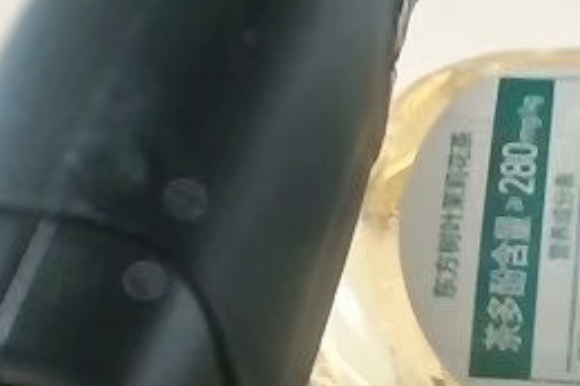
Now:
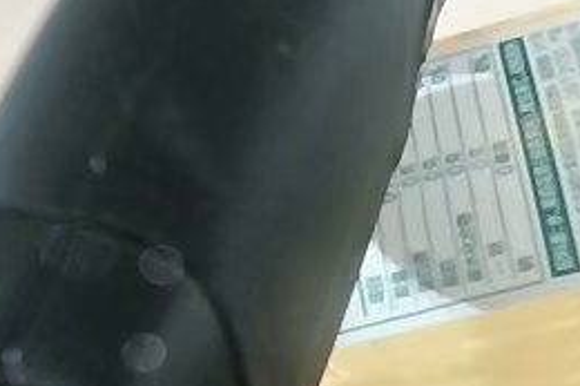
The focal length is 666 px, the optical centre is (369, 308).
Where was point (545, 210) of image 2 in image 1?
out of view
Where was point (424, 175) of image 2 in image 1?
out of view
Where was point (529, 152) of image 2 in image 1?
out of view
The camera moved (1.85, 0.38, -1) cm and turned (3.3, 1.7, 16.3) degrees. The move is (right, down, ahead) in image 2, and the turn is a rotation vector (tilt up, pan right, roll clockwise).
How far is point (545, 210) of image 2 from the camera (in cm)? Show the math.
Same point in image 1: out of view, so can't triangulate
Estimated depth ≈ 7.4 cm
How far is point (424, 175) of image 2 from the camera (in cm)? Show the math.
Same point in image 1: out of view, so can't triangulate
Estimated depth ≈ 7.8 cm
